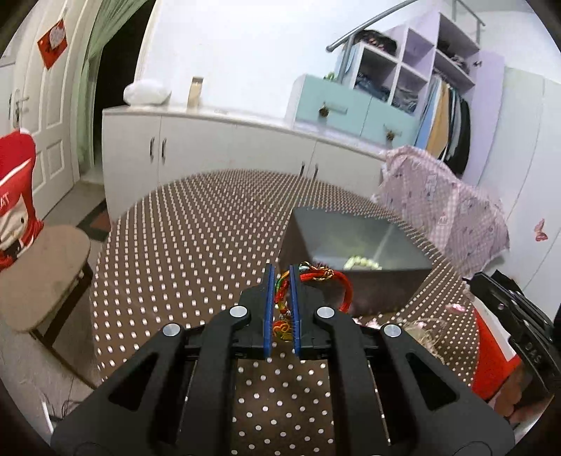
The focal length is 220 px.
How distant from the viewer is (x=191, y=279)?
0.189 meters

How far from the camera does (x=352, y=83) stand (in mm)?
928

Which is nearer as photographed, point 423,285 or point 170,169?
point 423,285

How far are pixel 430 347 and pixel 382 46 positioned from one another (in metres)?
1.343

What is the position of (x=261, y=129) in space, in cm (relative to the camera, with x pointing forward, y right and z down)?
(91.6, -9.1, -39.4)

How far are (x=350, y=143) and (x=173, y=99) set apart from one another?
3.819 feet

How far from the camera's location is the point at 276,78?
1.169 meters

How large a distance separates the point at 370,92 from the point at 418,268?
3.630ft

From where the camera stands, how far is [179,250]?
217mm

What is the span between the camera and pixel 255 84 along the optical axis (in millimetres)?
1179

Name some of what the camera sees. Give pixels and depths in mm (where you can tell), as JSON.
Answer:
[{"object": "worktop", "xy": [196, 239], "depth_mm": 242}, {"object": "dark grey box", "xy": [354, 242], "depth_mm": 189}, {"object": "red braided cord bracelet", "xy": [345, 286]}]

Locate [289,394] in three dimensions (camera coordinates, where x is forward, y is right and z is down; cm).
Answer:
(11.6, 0.5, 12.6)

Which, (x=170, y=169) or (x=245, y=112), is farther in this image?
(x=245, y=112)

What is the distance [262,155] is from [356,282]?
0.894m

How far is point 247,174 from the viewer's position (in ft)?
1.507

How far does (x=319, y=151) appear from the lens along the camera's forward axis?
0.987 m

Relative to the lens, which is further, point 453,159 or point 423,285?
point 453,159

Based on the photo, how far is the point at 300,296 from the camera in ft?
0.280
